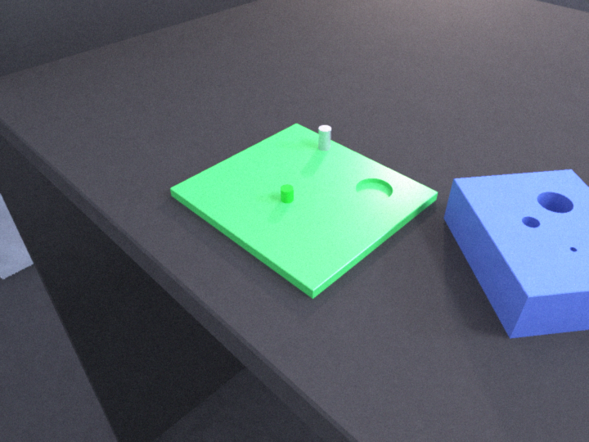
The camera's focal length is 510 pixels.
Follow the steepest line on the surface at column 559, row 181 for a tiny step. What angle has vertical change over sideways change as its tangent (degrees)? ~0°.
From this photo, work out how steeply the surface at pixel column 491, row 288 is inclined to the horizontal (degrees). ~90°.
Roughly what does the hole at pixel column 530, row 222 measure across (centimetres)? ~1 cm.
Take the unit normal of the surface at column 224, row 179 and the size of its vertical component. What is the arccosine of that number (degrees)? ~0°.
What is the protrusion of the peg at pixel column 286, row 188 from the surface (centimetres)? ~1 cm.
